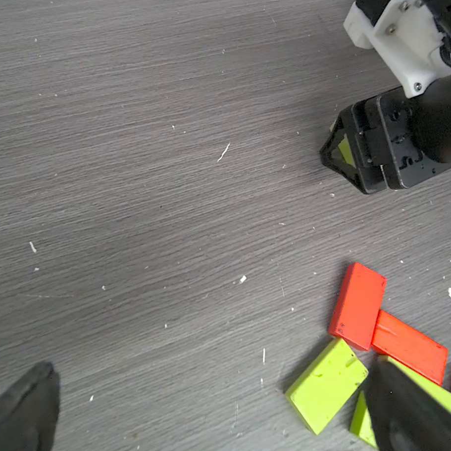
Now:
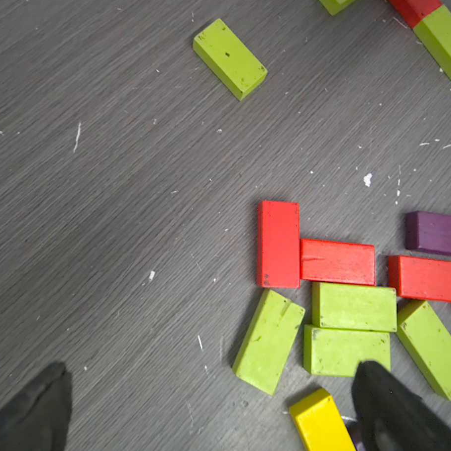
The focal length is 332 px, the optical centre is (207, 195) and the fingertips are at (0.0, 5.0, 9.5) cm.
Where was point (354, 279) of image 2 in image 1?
[422, 370]
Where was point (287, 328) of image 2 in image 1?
[348, 381]
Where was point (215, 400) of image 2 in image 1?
[260, 415]
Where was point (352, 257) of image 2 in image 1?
[424, 348]
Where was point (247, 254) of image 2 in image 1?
[326, 302]
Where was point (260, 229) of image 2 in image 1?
[345, 285]
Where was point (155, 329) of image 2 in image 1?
[231, 324]
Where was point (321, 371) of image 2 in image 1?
[369, 438]
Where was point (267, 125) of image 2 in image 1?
[373, 208]
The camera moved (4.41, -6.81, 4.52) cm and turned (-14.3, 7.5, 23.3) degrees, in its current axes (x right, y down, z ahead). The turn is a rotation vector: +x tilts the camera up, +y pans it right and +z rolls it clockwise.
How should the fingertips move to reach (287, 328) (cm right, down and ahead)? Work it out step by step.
Same point in image 1: (348, 381)
Lens distortion: small
With the camera's turn undone = (348, 381) rotated by (14.3, -7.5, -23.3) degrees = (329, 227)
Parallax in y = 227 - 328 = -101 px
Pixels from centre = 227 - 195 = 32 px
Depth = (focal length · move down - pixels from centre · move ahead) / parallax = (332 · (-6.81) - 32 · 4.52) / (-101) = (-2260.92 - 144.64) / (-101) = -2405.56 / (-101) = 23.8 cm
Right of the camera ≈ 5.7 cm
Down from the camera ≈ 9.0 cm
From the fingertips = (right, down, depth) - fingertips = (5.7, 9.0, 23.8) - (0.0, 5.0, 9.5) = (5.7, 4.0, 14.3) cm
Between the fingers? no
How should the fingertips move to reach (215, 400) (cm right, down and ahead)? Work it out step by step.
Same point in image 1: (260, 415)
Lens distortion: small
With the camera's turn undone = (260, 415) rotated by (14.3, -7.5, -23.3) degrees = (270, 285)
Parallax in y = 285 - 400 = -115 px
Pixels from centre = 285 - 195 = 90 px
Depth = (focal length · move down - pixels from centre · move ahead) / parallax = (332 · (-6.81) - 90 · 4.52) / (-115) = (-2260.92 - 406.8) / (-115) = -2667.72 / (-115) = 23.2 cm
Right of the camera ≈ 0.5 cm
Down from the camera ≈ 13.5 cm
From the fingertips = (right, down, depth) - fingertips = (0.5, 13.5, 23.2) - (0.0, 5.0, 9.5) = (0.5, 8.5, 13.7) cm
Between the fingers? no
